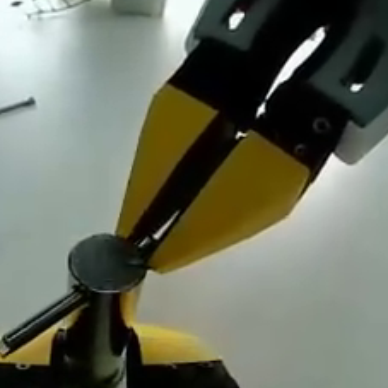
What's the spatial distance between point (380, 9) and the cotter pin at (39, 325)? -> 0.142 m
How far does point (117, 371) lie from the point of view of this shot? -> 0.114 m
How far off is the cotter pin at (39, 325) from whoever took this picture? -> 0.073 m
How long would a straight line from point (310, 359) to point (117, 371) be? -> 0.092 m
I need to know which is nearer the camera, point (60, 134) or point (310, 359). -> Point (310, 359)
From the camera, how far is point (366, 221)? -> 0.259 m
